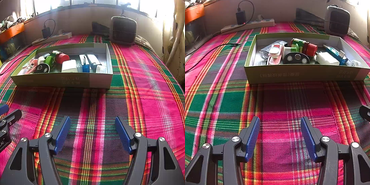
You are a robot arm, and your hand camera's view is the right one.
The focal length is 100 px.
the point at [294, 65] or the point at [325, 137] nearer to camera
Tell me briefly.

The point at [325, 137] is nearer.

Which sits further from the lens, the point at [355, 25] or the box at [302, 76]? Tell me briefly.

Looks like the point at [355, 25].

From where the camera stands, is the point at [288, 15] or the point at [364, 114] closer? Tell me briefly.

That's the point at [364, 114].

How far into the scene is the point at [206, 135], counting from the camera? Round it. Tell me briefly.

Looks like 11 centimeters.

Find the depth of the point at [214, 27]. Round it. Tell me briefly.

The point at [214, 27] sits about 44 centimeters away.

